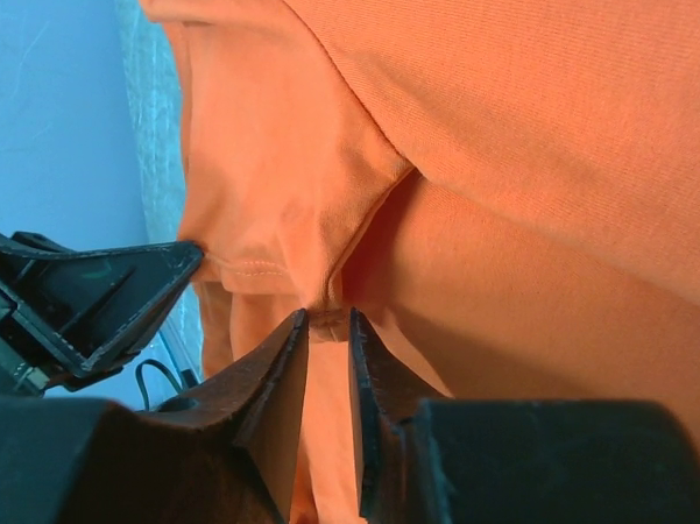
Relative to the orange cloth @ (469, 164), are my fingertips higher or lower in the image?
Lower.

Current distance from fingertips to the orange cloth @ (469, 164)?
0.072 meters.

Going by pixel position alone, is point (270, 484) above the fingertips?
No.

